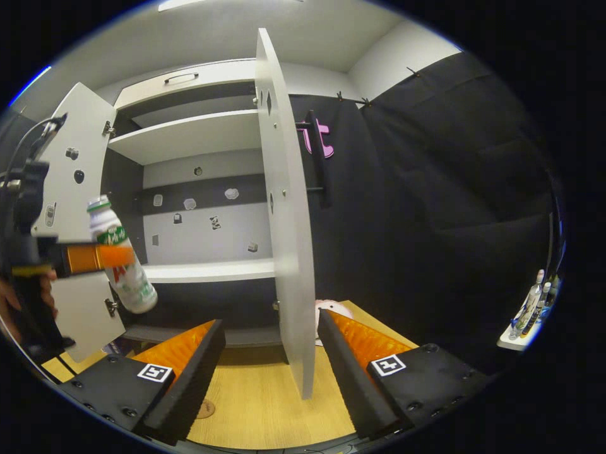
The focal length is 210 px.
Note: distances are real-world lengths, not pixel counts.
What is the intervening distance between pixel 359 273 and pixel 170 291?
0.899m

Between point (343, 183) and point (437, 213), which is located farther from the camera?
point (343, 183)

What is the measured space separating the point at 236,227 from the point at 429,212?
86.5cm

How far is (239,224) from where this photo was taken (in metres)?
0.718

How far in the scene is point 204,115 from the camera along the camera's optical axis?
409 mm

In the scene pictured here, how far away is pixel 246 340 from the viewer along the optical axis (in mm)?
477

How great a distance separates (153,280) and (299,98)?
1.255 m

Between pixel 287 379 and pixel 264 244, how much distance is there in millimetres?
547

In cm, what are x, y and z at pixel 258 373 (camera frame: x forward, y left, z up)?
(46.2, 10.9, -51.7)

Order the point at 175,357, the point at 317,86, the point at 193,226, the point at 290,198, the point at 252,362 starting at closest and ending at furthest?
the point at 175,357 < the point at 290,198 < the point at 252,362 < the point at 193,226 < the point at 317,86

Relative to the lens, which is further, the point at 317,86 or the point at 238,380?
the point at 317,86

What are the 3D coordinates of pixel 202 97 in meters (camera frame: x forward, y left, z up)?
(0.465, 0.294, 0.483)

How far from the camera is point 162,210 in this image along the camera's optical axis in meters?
0.635

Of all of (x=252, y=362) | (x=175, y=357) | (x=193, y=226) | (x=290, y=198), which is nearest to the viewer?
(x=175, y=357)

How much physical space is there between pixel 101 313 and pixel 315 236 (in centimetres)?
91.5

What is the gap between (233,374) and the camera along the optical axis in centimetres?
44.2

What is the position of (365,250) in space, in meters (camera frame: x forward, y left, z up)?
(1.004, -0.327, -0.134)

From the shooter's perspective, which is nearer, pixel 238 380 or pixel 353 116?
pixel 238 380

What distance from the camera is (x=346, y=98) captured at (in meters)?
1.096

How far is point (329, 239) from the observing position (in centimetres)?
97.3

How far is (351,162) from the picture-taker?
101.0 centimetres

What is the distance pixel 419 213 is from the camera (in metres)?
0.882

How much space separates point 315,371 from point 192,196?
80.8 cm
